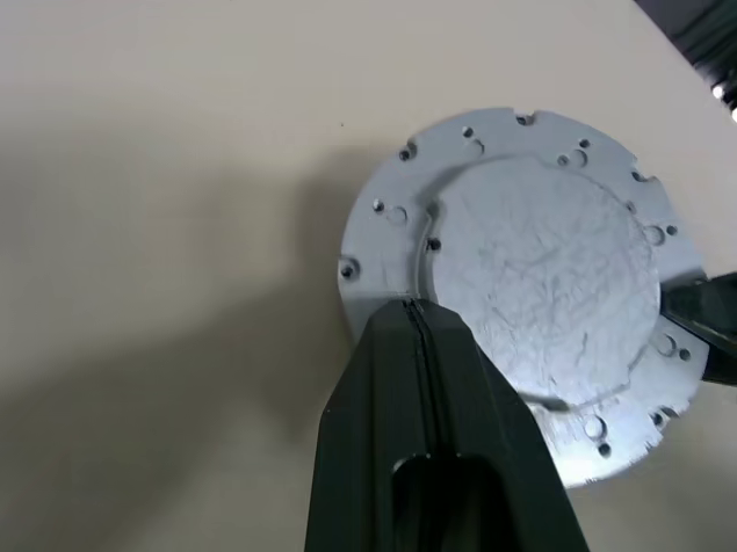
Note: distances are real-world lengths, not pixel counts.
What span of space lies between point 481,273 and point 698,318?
0.188ft

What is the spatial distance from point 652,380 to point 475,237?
57 millimetres

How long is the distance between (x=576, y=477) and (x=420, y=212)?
7.0 cm

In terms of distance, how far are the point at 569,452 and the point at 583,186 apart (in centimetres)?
6.5

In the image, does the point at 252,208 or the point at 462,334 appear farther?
the point at 252,208

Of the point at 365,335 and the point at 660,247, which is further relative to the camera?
the point at 660,247

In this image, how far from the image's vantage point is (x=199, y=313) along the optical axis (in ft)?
0.399

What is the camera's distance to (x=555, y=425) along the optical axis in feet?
0.333

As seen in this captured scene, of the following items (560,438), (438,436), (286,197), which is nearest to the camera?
(438,436)

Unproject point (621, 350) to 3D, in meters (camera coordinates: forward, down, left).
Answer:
(0.110, 0.018, -0.062)

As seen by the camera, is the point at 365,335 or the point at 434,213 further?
the point at 434,213

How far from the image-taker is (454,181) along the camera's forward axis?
110 millimetres

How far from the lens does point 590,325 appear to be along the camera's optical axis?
0.360ft

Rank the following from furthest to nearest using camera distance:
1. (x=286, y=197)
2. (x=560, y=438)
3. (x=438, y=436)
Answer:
1. (x=286, y=197)
2. (x=560, y=438)
3. (x=438, y=436)

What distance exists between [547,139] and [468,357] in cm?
7.5

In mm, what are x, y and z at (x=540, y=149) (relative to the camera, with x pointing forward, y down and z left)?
(116, -33, -44)

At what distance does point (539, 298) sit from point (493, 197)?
2.7 cm

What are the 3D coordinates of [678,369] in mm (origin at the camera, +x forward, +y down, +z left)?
(112, 23, -77)

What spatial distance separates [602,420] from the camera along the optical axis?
10.6 cm

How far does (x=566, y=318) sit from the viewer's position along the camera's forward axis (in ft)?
0.352

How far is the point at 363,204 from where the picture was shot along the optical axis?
4.31 inches

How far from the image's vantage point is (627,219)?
11.6 centimetres

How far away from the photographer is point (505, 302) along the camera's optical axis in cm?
10.2
